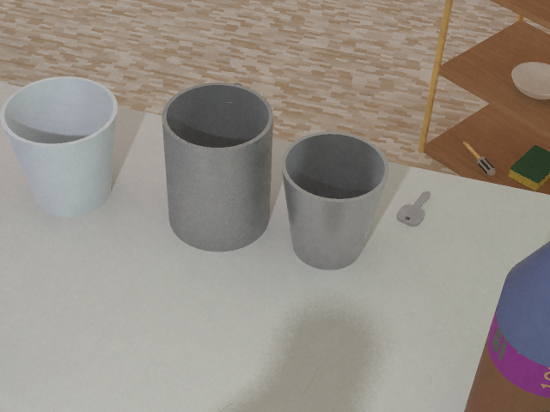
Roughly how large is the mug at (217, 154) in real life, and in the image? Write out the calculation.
True size ~ 12.5 cm
Endpoints: (217, 82), (217, 251)
Apparent size = 251 - 82 = 169 px
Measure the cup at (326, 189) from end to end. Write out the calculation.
True size ~ 9.9 cm
Endpoints: (301, 260), (347, 133)
Apparent size = sqrt((347 - 301)**2 + (260 - 133)**2) = 135 px
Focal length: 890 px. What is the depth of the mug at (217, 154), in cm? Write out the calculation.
Depth = focal length * true size / apparent size = 890 * 12.5 / 169 = 65.8 cm
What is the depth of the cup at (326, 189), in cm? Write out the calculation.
Depth = focal length * true size / apparent size = 890 * 9.9 / 135 = 65.3 cm
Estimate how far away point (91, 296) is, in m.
0.635
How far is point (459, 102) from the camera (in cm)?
203.1
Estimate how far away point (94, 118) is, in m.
0.700
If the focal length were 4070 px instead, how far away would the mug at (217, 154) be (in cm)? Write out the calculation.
Depth = focal length * true size / apparent size = 4070 * 12.5 / 169 = 301.0 cm
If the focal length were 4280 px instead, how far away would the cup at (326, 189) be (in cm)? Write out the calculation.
Depth = focal length * true size / apparent size = 4280 * 9.9 / 135 = 313.9 cm
